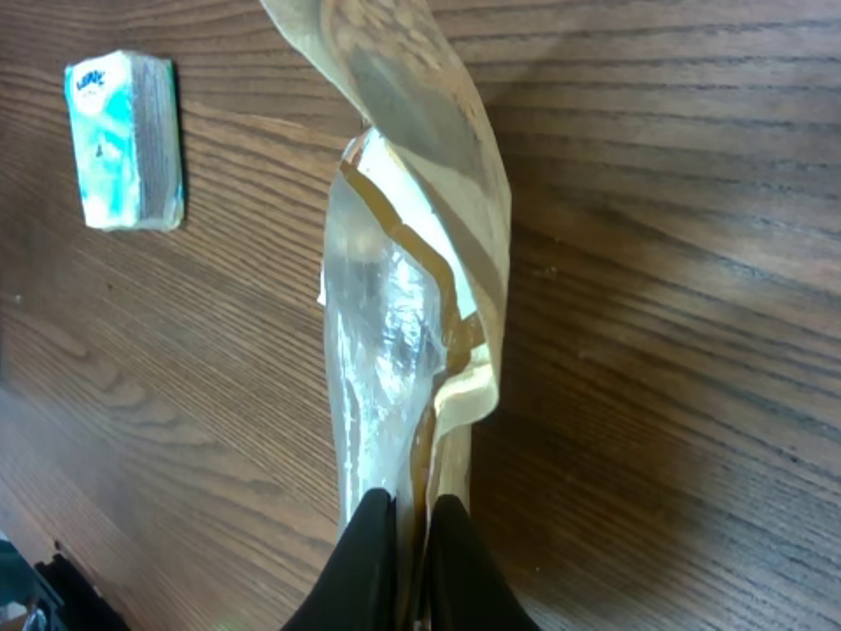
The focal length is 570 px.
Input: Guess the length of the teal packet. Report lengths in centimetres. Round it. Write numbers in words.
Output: seven centimetres
